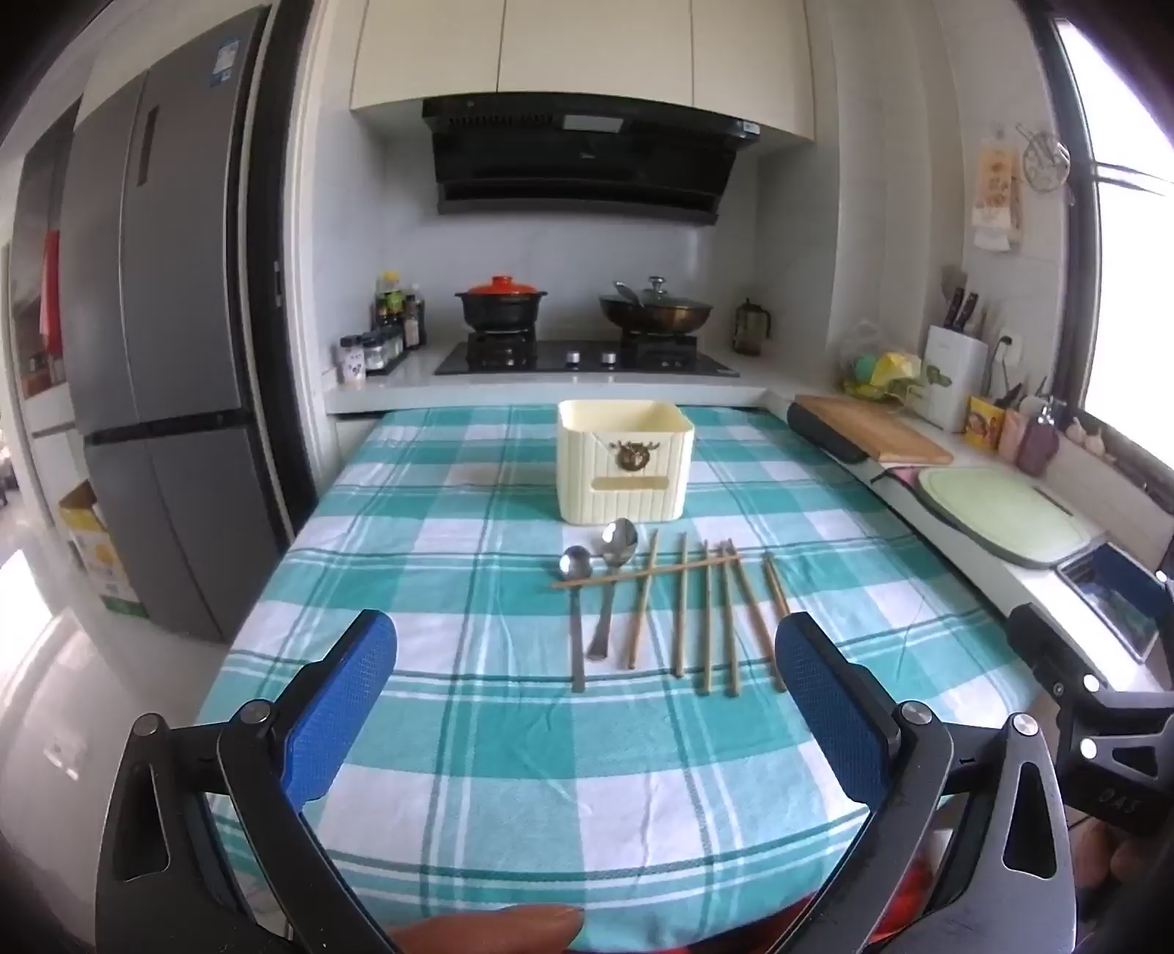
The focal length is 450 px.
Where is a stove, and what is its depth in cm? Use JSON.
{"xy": [515, 352], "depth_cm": 114.5}
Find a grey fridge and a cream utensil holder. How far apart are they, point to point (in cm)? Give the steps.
Grey fridge: at (238, 472), depth ≈ 87.3 cm
Cream utensil holder: at (621, 459), depth ≈ 53.2 cm
Offset in the image plane ≈ 88.5 cm
Depth offset = 87.3 - 53.2 = 34.1 cm
Distance = sqrt(offset in the image plane^2 + depth offset^2) = sqrt(88.5^2 + 34.1^2) = 94.8 cm
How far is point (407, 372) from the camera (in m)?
1.037
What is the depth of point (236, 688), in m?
0.289
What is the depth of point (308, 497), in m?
0.924
